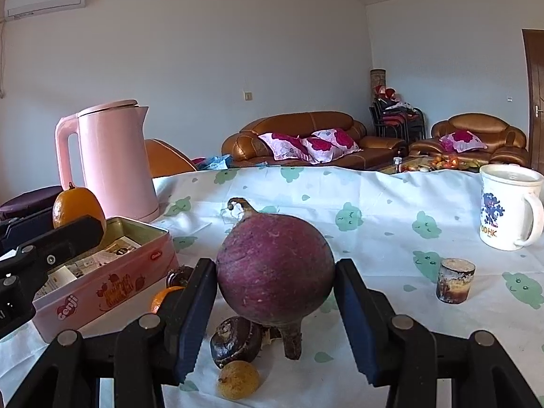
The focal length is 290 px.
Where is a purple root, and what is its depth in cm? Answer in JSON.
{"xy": [275, 274], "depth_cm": 9.6}
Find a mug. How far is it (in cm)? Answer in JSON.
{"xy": [508, 208], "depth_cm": 26.6}
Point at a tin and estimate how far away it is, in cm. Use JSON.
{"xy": [114, 285], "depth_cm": 25.8}
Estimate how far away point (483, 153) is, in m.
2.65
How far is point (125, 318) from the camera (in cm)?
23.9
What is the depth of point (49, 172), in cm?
192.9
